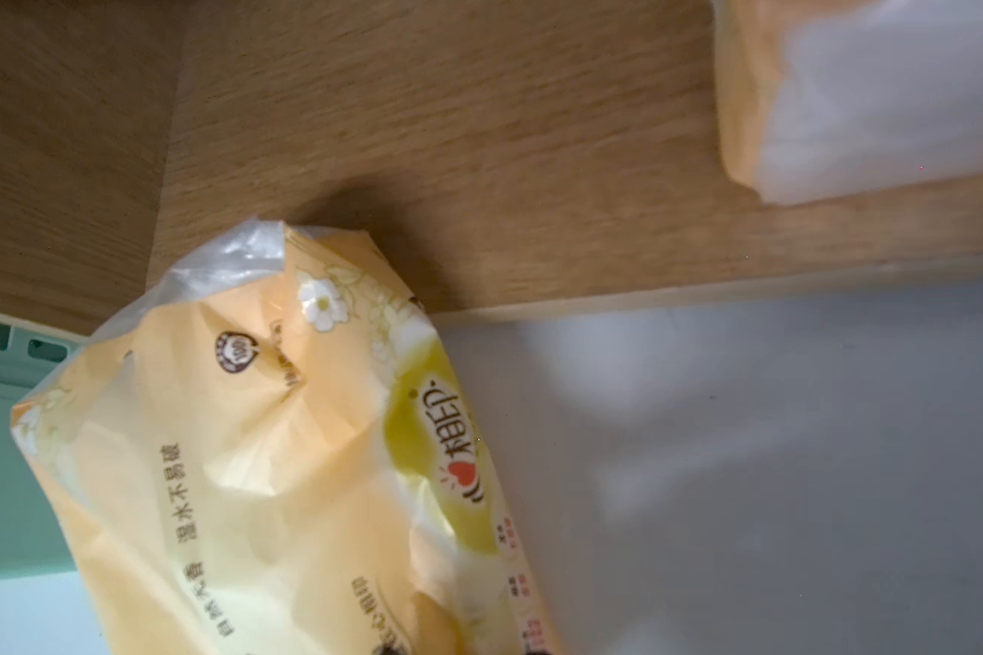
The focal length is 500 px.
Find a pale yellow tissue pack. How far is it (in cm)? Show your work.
Location: (275, 490)
Endpoints: (106, 640), (494, 467)
Apparent span = √((494 - 106)² + (640 - 467)²) = 425 px
True span ≈ 9.2 cm
Depth = focal length × true span / apparent span = 500 × 9.2 / 425 = 10.8 cm
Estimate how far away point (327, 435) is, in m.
0.100
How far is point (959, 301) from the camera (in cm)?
10.0
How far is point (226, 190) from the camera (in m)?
0.182
